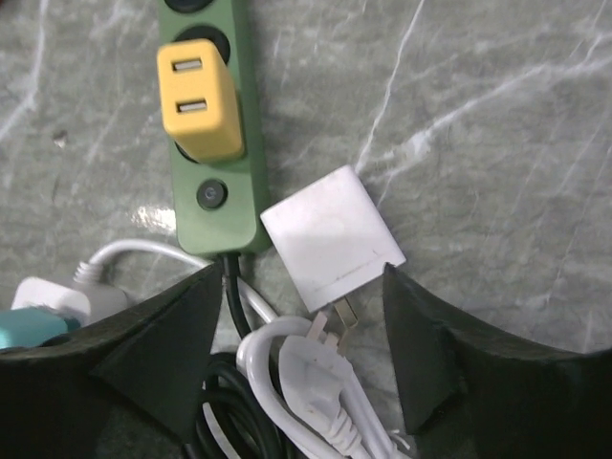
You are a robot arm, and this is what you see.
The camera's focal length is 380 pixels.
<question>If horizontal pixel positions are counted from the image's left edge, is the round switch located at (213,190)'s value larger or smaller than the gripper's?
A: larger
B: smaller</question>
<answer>B</answer>
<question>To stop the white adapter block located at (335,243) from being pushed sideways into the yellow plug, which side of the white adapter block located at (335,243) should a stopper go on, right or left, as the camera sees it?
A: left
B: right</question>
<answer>A</answer>
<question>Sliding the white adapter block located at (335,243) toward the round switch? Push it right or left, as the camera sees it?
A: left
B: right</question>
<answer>A</answer>
